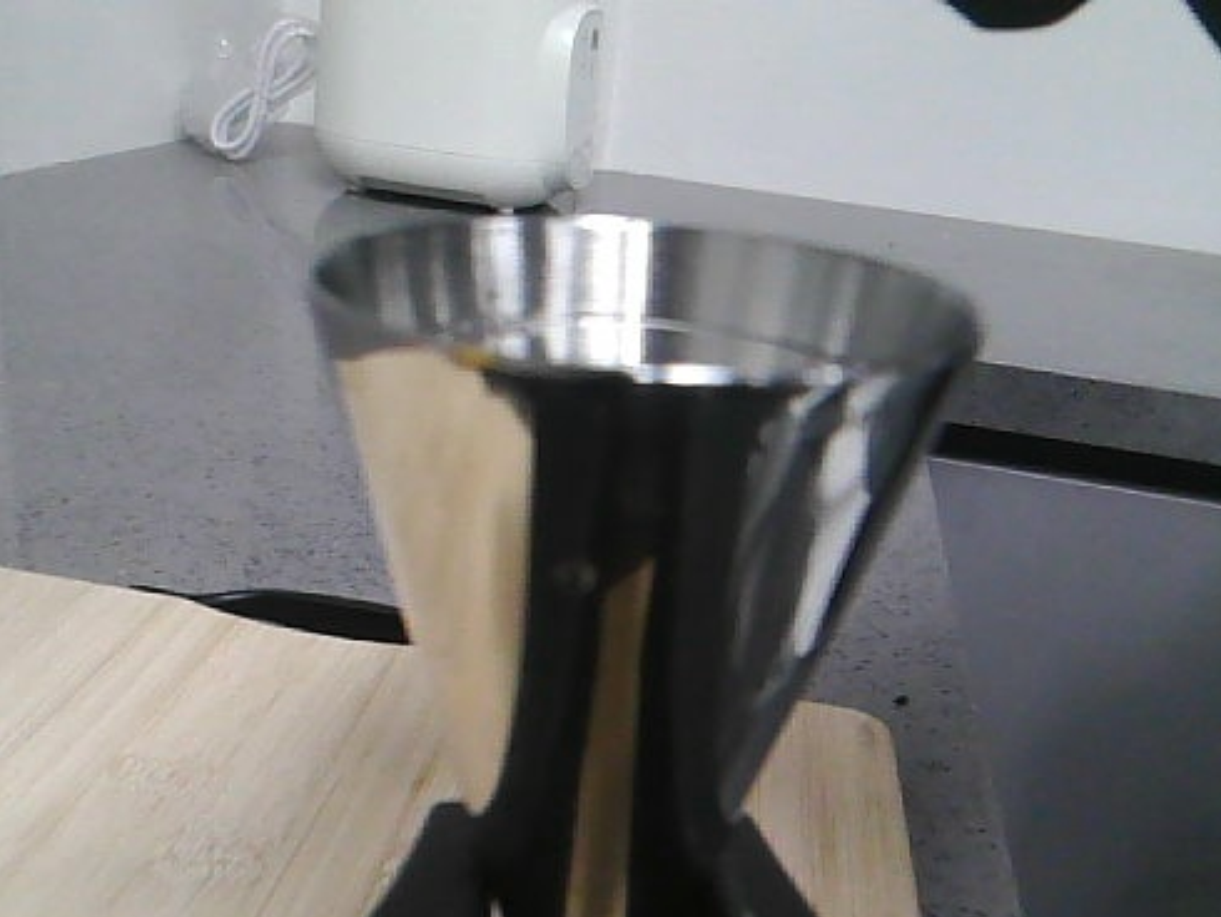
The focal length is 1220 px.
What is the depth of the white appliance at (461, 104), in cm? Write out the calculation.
True size ≈ 22.2 cm
Endpoints: (315, 104), (599, 104)
Size in pixels = 599 - 315 = 284 px
Distance = focal length · true size / size in pixels = 1220 · 22.2 / 284 = 95.4 cm
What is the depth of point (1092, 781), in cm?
78.4
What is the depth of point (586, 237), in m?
0.109
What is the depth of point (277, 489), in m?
0.428
